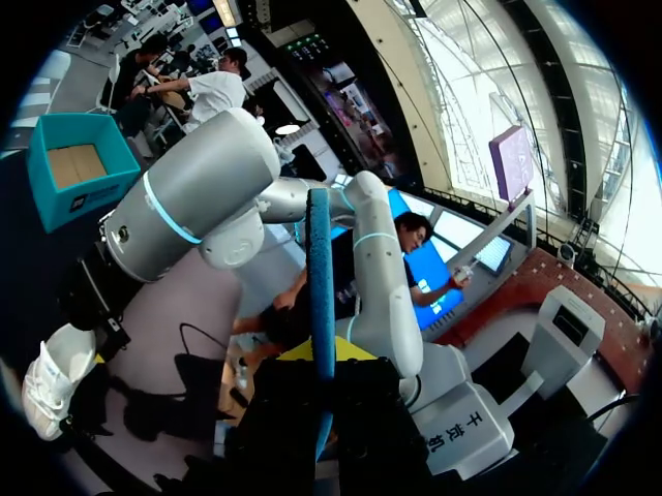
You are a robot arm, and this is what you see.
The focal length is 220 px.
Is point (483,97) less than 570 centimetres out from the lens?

yes

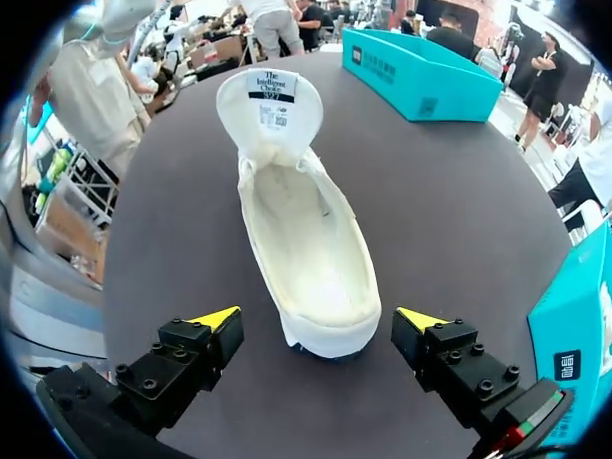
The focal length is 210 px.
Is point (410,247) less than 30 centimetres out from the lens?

yes

